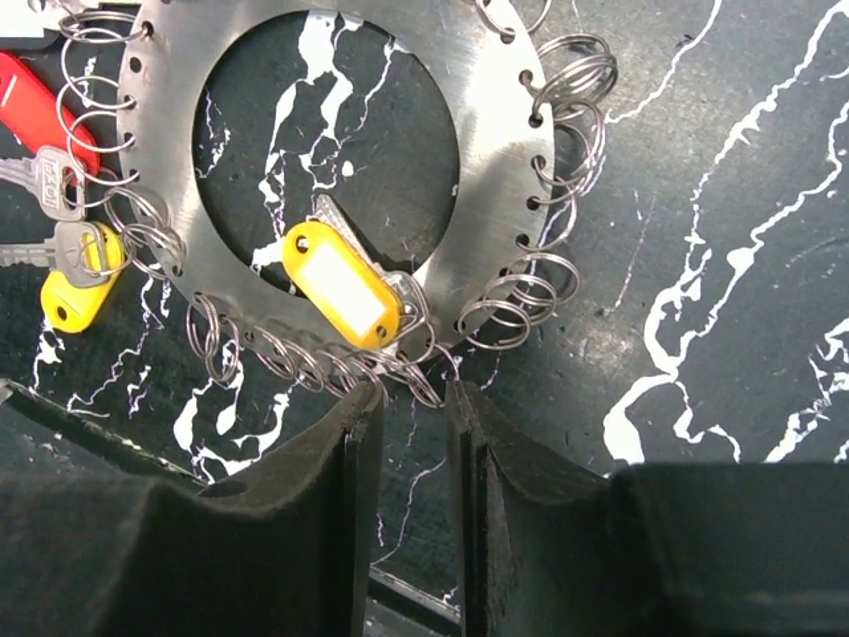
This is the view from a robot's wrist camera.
After img = np.flipud(img), which side of the red key near (28, 102) is the orange-yellow key near (342, 285) on, right or left? Answer: Right.
Printed on a clear overhead transparency and flipped over, which side of the orange-yellow key near (342, 285) would the red key near (28, 102) show up on, right or left? Answer: Right.
